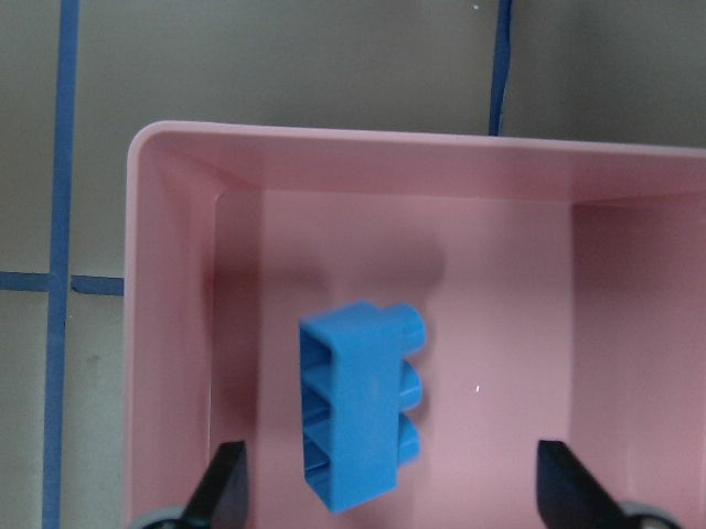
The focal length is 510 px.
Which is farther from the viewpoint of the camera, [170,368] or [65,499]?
[65,499]

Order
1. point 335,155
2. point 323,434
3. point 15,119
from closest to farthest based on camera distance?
point 335,155
point 323,434
point 15,119

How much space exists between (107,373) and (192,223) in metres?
0.109

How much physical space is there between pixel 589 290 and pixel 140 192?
10.10 inches

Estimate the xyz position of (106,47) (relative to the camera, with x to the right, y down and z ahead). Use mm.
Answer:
(-143, -126, 294)

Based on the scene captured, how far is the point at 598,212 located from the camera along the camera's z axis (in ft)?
1.022

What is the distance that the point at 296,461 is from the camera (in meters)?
0.302

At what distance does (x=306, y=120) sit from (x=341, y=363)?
151mm

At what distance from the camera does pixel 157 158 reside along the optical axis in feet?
0.691

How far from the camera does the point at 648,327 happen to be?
31.5 centimetres

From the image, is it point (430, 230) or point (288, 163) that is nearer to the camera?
point (288, 163)

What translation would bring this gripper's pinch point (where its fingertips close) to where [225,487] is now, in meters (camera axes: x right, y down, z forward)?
(-0.044, -0.005, -0.038)

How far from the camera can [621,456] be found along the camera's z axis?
315 mm

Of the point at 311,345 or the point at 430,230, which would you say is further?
the point at 430,230

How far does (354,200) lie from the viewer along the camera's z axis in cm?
30.1

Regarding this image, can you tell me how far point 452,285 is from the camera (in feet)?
1.004

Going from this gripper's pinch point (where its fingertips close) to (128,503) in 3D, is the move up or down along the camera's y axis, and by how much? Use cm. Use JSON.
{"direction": "down", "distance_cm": 3.5}

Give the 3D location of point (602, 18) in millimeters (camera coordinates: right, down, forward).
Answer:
(151, -152, 311)

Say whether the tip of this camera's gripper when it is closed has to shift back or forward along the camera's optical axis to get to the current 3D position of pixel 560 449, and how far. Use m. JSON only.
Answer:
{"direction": "back", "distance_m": 0.022}

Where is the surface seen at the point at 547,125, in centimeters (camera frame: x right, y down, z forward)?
(11.6, -8.6, 31.0)

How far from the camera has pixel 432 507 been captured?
1.012ft

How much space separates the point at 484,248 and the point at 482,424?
4.20 inches

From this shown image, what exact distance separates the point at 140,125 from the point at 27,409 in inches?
6.97

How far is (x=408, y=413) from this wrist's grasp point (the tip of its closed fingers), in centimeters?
15.1

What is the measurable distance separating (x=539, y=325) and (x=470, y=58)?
0.166 m

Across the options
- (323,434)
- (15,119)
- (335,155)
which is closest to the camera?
(335,155)

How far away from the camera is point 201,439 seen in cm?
28.7
